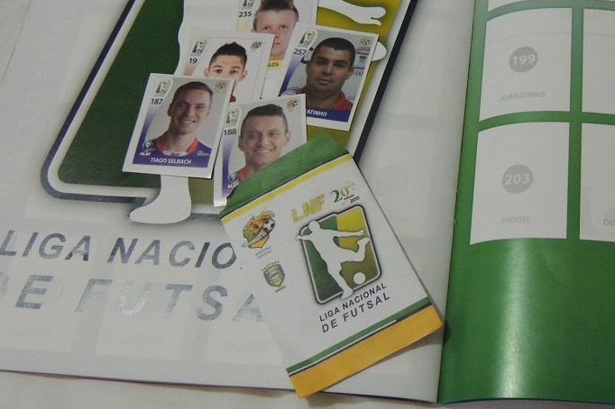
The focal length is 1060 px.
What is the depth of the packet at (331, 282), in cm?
42.9
